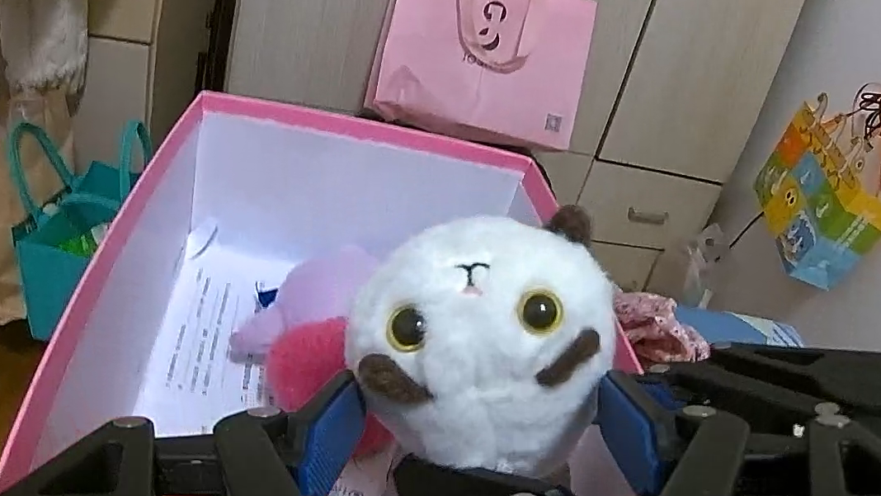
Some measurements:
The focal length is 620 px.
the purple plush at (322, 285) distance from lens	11.6 inches
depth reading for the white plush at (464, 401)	5.2 inches
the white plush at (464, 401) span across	2.4 inches
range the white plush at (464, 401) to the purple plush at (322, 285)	7.0 inches
